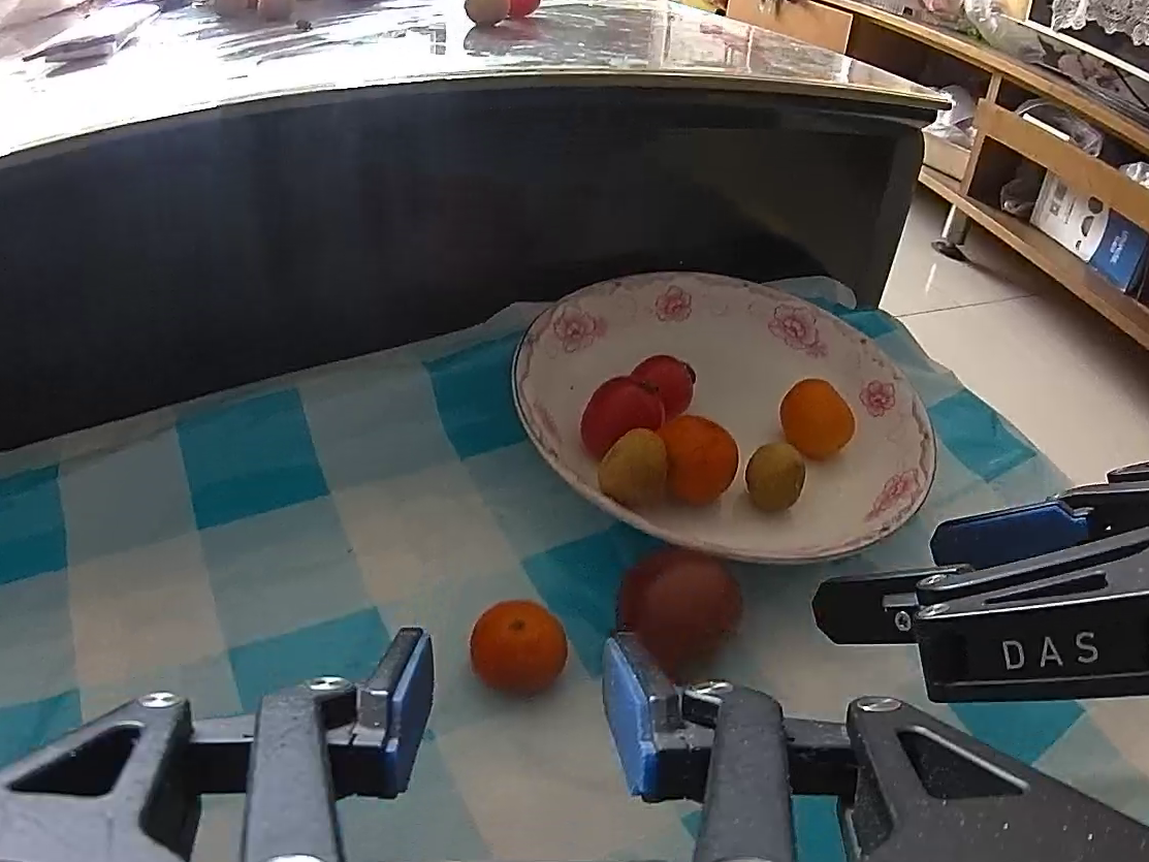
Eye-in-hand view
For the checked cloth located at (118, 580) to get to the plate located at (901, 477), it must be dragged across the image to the right.
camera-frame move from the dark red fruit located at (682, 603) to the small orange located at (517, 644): 5.2 cm left, 1.2 cm down and 0.1 cm back
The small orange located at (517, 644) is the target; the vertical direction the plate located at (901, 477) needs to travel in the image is down.
